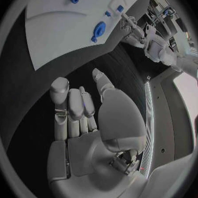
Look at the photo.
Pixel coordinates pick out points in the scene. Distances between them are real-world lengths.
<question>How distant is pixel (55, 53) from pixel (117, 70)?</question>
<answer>129.1 centimeters</answer>
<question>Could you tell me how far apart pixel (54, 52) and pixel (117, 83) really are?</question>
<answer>111.3 centimeters</answer>
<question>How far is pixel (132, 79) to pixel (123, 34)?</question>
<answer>136.6 centimeters</answer>
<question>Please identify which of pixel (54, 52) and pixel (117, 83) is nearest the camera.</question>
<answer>Pixel (54, 52)</answer>
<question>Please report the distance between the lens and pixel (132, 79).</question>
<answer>158.5 centimeters</answer>
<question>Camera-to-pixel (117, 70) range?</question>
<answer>122.1 centimeters</answer>
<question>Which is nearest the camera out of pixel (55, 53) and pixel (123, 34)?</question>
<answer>Pixel (55, 53)</answer>
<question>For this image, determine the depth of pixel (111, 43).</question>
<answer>44.5 centimeters</answer>
